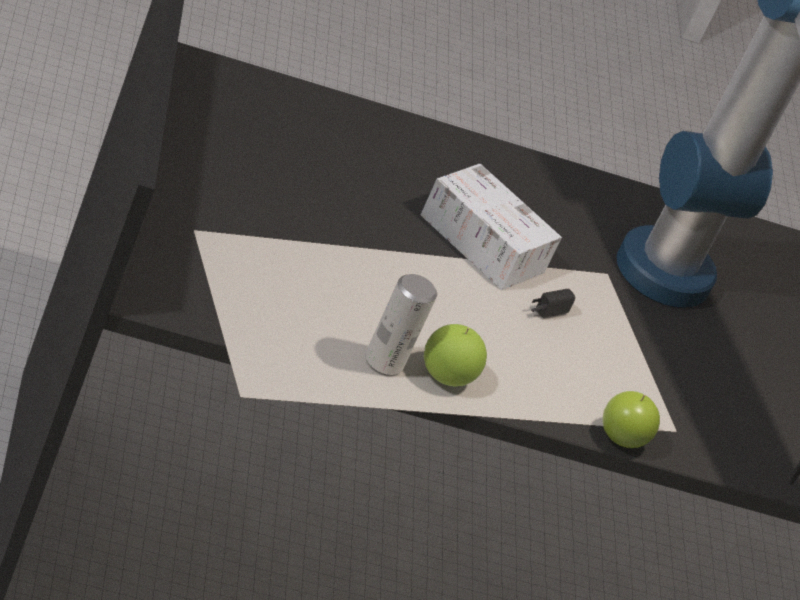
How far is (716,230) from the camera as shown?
12.020 feet

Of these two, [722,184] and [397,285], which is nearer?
[397,285]

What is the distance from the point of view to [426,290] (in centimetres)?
331.0

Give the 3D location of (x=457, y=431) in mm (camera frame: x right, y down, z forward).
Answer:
(97, 222, 4448)

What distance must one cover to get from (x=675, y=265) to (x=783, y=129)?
193.7 cm

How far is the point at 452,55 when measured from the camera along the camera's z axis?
5.33 meters

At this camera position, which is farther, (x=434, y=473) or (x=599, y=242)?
(x=434, y=473)

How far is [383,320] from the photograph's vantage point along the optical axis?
131.34 inches

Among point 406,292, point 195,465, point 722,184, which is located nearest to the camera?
point 406,292

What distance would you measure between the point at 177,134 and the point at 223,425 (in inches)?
30.64

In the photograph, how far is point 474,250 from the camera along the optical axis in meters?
3.61

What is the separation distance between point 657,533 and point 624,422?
1076mm

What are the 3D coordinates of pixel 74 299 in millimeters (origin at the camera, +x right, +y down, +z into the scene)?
(-443, -1, 3593)

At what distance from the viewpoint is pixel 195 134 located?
3.62 m

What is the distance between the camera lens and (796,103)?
565.4 centimetres

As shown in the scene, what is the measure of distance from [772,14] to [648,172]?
1.83 meters

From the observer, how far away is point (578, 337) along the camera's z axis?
3.57 meters

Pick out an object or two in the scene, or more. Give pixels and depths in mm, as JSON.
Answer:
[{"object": "plug", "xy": [554, 303], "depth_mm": 3562}]
